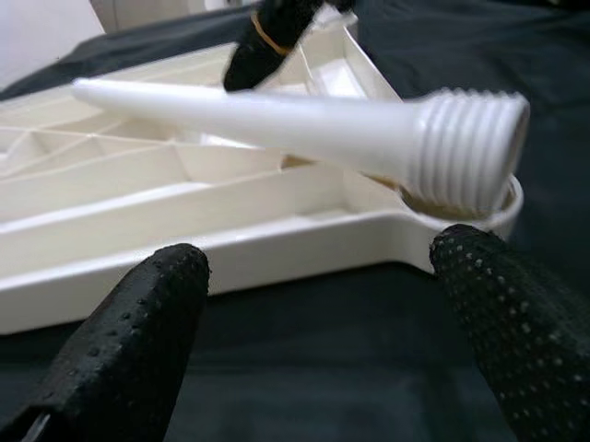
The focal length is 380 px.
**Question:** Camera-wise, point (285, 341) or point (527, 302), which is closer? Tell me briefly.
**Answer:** Point (527, 302), it seems.

